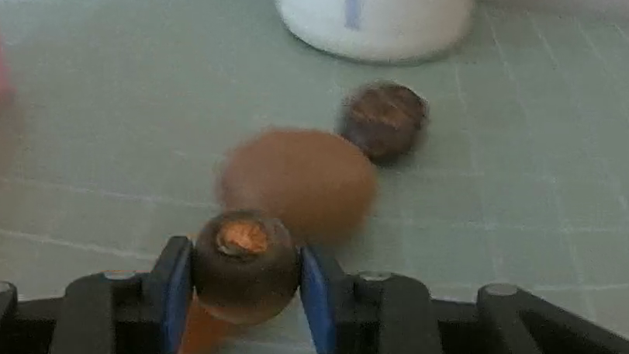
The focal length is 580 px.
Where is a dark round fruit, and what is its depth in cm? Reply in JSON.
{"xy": [383, 117], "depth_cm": 25.8}
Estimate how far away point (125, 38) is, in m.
0.387
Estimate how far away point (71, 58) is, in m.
0.366
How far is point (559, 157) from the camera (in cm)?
26.2
